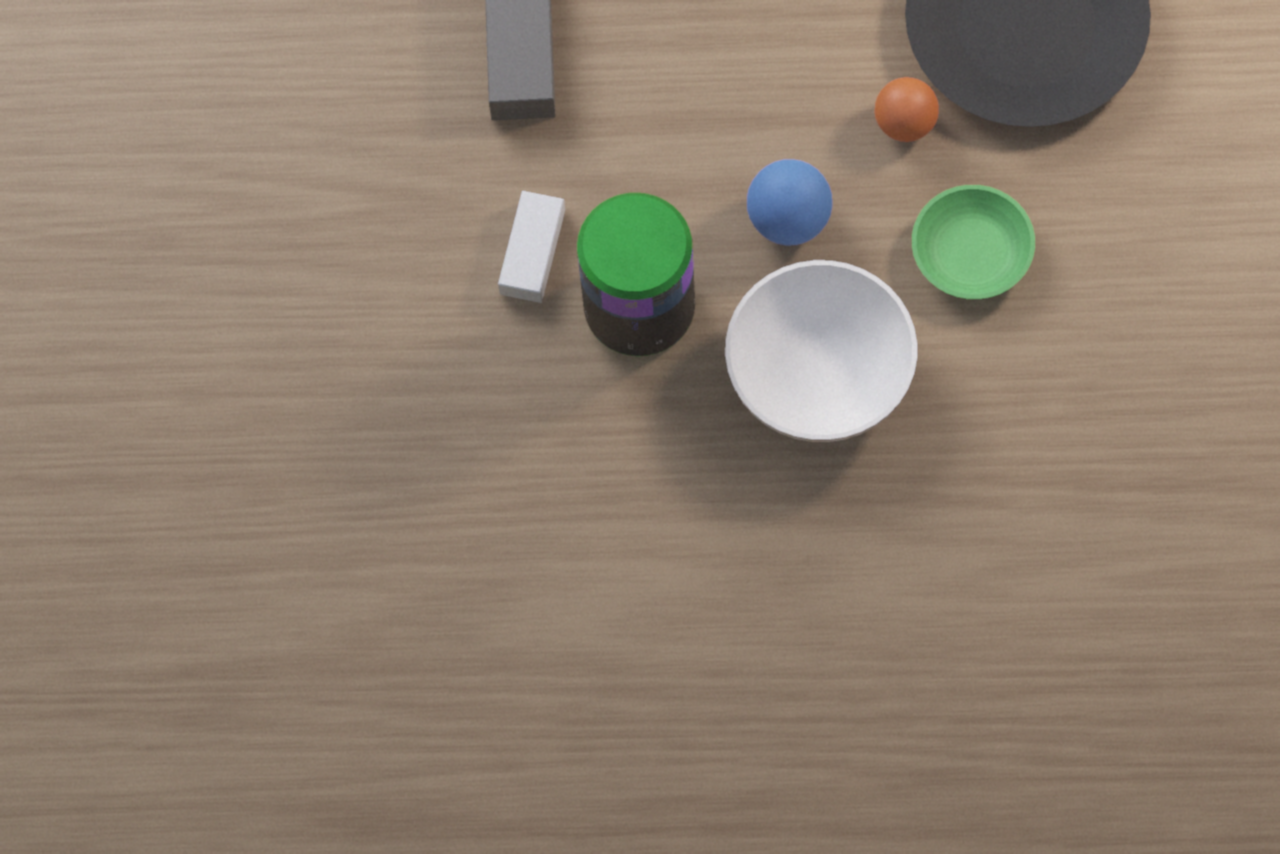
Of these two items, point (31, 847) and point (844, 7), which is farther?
point (844, 7)

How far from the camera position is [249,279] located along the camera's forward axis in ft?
9.306

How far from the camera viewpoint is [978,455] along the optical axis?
277.9 centimetres

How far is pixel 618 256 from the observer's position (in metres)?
2.715

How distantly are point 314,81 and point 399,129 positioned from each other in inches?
2.71

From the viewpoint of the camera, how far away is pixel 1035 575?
9.023 ft

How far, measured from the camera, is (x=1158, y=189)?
2.839 meters

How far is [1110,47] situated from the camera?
2.864 meters

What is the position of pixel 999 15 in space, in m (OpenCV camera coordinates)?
(0.243, -0.278, 2.882)

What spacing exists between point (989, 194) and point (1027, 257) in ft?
0.170

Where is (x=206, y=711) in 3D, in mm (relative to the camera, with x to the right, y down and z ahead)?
(-278, 183, 2735)

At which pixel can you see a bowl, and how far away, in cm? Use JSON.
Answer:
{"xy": [973, 241], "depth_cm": 282.6}

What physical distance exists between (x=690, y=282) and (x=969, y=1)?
305 mm

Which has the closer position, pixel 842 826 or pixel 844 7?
pixel 842 826

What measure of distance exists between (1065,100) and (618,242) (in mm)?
341

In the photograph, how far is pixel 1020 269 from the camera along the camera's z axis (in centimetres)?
280.7

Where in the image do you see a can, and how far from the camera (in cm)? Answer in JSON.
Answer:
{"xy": [636, 273], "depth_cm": 271.1}

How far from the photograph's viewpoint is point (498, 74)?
284.8 centimetres
